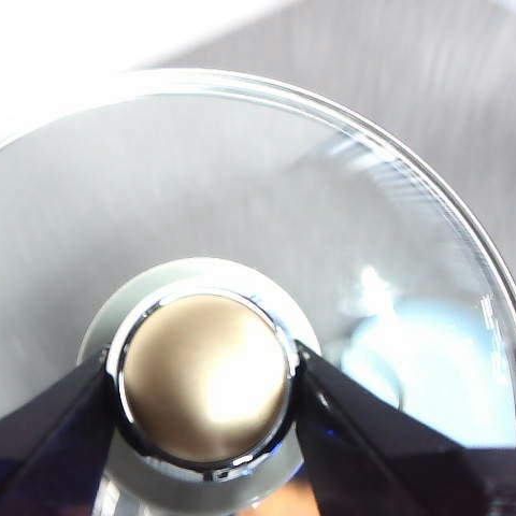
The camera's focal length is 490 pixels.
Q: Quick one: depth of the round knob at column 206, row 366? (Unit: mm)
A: 99
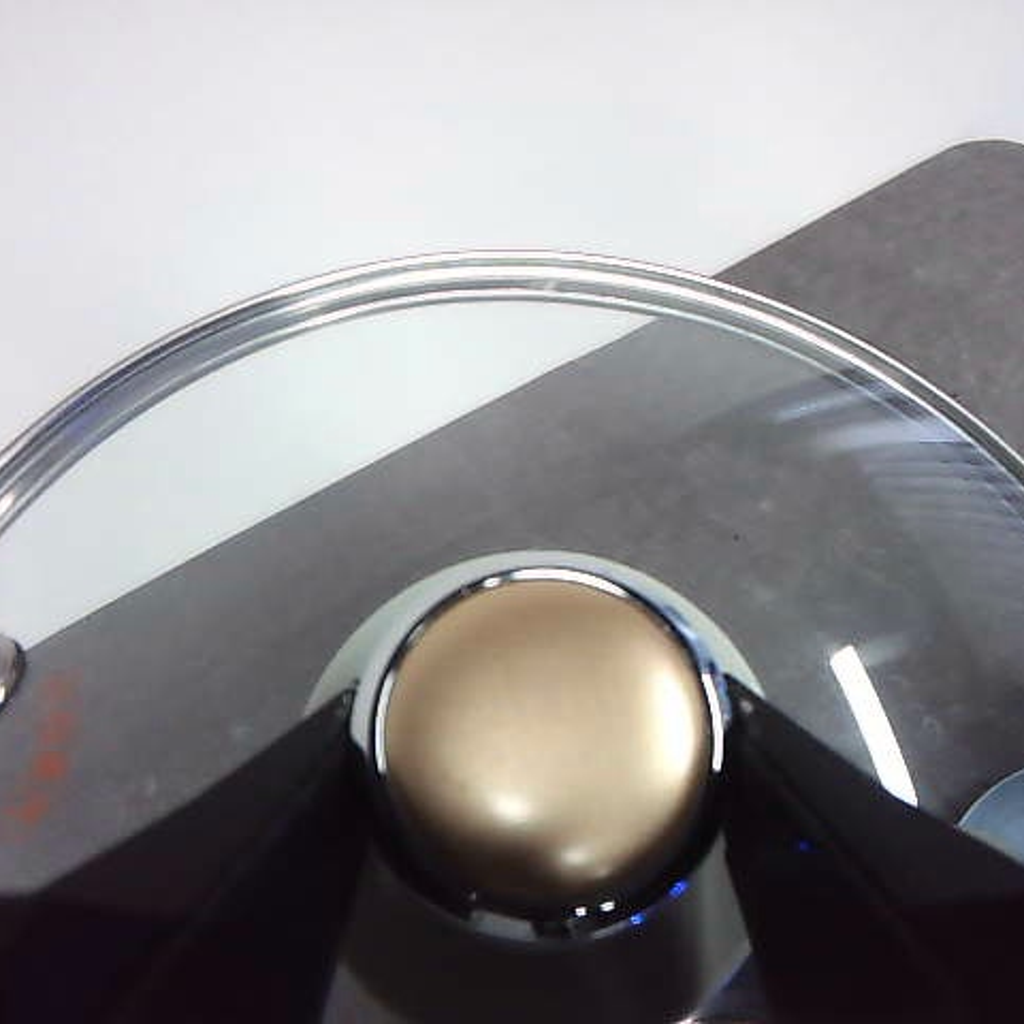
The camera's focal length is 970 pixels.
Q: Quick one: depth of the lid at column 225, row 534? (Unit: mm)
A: 851
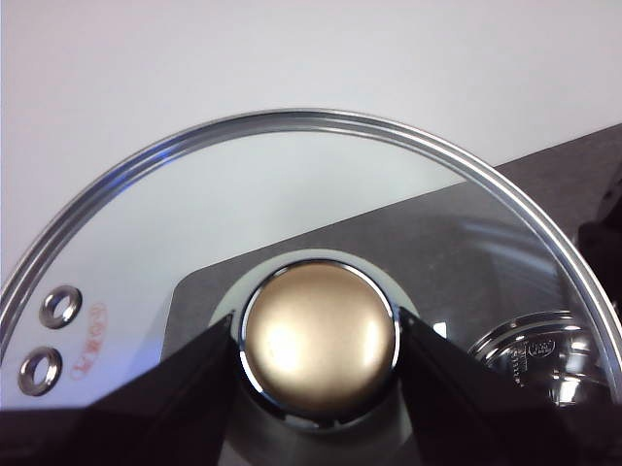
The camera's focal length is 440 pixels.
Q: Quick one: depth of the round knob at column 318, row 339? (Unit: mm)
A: 103
